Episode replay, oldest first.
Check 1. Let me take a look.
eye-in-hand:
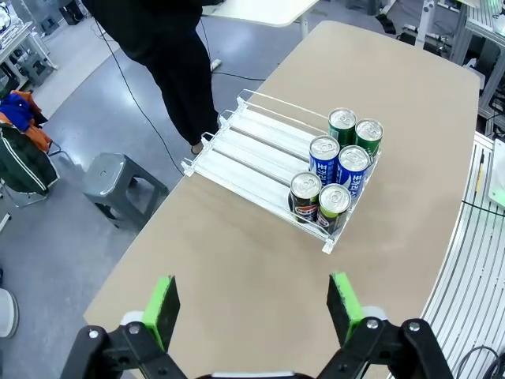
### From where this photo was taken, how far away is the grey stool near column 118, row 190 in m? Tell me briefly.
Depth: 1.33 m.

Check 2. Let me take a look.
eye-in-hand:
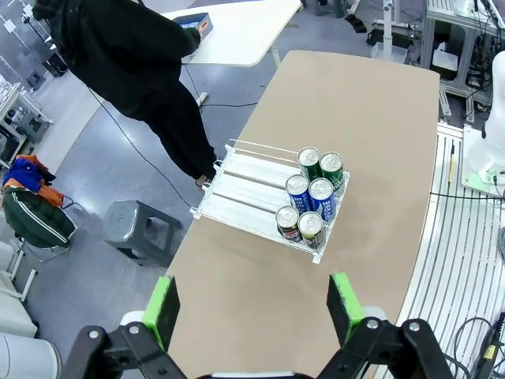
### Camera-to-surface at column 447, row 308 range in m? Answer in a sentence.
It's 0.60 m away.

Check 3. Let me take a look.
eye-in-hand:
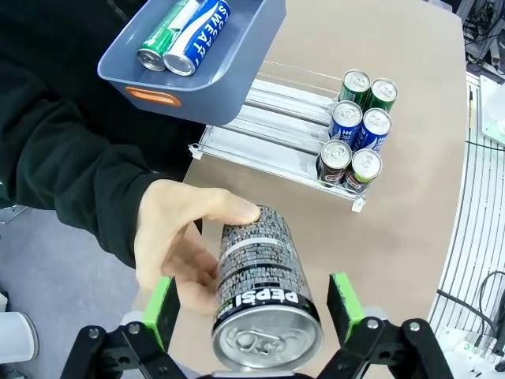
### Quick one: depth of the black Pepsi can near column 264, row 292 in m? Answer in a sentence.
That's 0.13 m.

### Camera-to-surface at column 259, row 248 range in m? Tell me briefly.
Maybe 0.17 m.

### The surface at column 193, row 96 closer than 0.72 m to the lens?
Yes

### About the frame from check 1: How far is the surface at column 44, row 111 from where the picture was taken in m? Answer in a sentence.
Its depth is about 2.61 m.

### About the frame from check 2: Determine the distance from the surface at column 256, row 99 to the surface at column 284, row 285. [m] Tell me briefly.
Looks like 1.89 m.

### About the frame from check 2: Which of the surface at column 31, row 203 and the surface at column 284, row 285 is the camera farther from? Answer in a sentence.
The farther one is the surface at column 31, row 203.

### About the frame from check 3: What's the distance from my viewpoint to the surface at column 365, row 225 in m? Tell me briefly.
Estimated at 0.53 m.

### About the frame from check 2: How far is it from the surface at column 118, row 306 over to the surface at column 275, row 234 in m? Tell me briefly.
1.59 m or so.

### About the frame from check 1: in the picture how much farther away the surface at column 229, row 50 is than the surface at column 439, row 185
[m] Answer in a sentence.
The surface at column 229, row 50 is farther by 1.80 m.

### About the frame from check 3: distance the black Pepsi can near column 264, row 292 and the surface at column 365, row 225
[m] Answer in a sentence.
I'd say 0.46 m.

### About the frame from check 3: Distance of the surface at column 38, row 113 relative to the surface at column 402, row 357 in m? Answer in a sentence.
It comes to 0.43 m.

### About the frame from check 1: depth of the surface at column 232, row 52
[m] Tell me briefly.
Roughly 2.31 m from the viewpoint.

